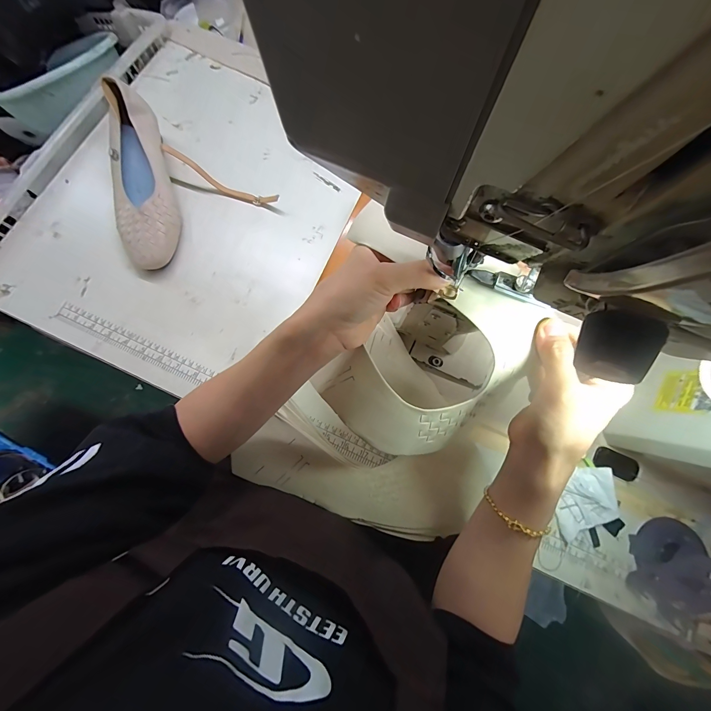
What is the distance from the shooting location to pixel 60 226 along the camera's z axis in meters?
0.444

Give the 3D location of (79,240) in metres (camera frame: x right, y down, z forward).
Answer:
(-0.382, -0.160, 0.446)

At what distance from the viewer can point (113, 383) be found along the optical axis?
4.027 ft

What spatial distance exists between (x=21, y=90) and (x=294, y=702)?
0.744 m

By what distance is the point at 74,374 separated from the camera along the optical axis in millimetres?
1189

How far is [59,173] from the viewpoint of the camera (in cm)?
45.5

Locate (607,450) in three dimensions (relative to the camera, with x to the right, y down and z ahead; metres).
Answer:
(0.303, 0.114, 0.386)

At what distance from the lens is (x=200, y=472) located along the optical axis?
30.4 centimetres

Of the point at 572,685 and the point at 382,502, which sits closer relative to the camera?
the point at 382,502

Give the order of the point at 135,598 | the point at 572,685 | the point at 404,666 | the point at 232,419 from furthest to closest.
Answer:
the point at 572,685
the point at 232,419
the point at 404,666
the point at 135,598

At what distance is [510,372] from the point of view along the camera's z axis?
0.241 meters

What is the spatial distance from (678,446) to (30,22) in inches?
37.72

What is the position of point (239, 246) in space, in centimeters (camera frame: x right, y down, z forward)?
(-16.0, -15.1, 44.4)

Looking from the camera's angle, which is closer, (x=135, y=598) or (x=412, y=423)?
(x=135, y=598)

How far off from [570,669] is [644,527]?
1.108 meters

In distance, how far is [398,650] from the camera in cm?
22.3

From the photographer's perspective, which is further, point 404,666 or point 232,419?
point 232,419

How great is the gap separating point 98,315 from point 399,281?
40.9 cm

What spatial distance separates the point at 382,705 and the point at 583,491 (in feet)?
1.010

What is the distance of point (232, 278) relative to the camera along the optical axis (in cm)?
43.3

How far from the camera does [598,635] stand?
106.1cm

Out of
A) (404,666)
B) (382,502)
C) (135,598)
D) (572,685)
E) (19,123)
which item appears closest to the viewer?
(135,598)

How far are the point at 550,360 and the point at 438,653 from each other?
227 mm
